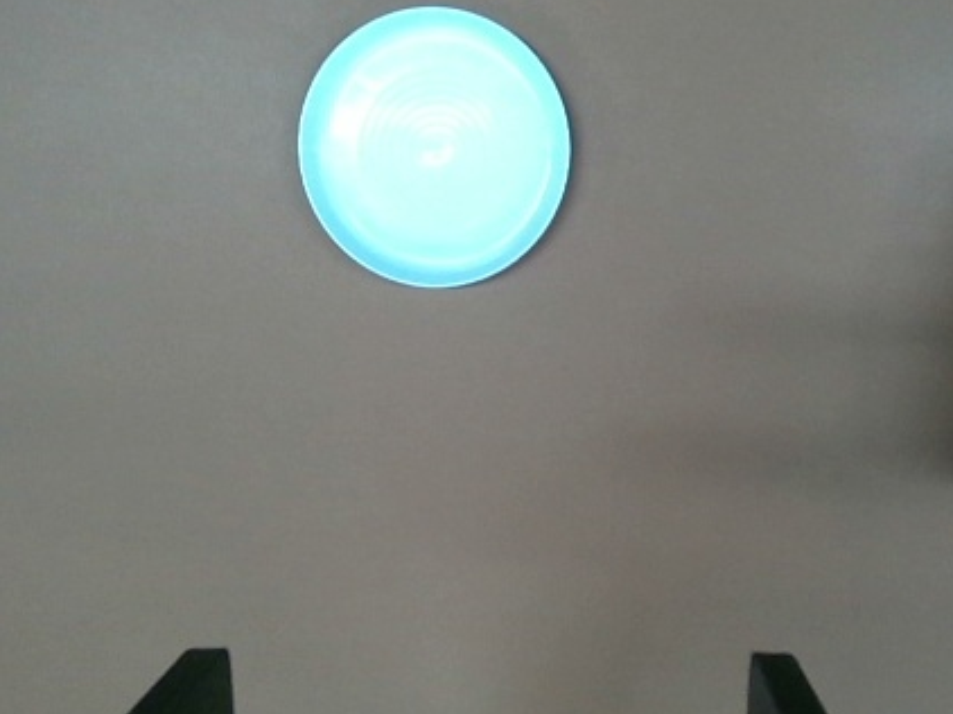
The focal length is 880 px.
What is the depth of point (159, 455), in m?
0.657
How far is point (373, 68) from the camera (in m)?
0.584
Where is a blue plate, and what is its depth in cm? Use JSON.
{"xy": [434, 145], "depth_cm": 59.6}
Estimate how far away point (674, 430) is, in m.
0.638
